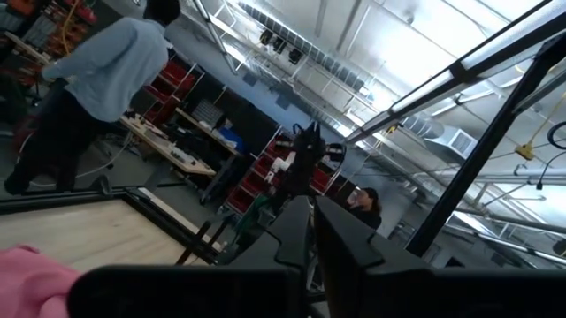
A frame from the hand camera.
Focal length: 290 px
Vertical direction from the gripper's centerline to the pink cloth at (36, 279) in wrist view: down
L/R of the pink cloth at (36, 279) w.r.t. gripper: left
approach-axis distance from the jaw tips to the pink cloth at (36, 279): 18 cm
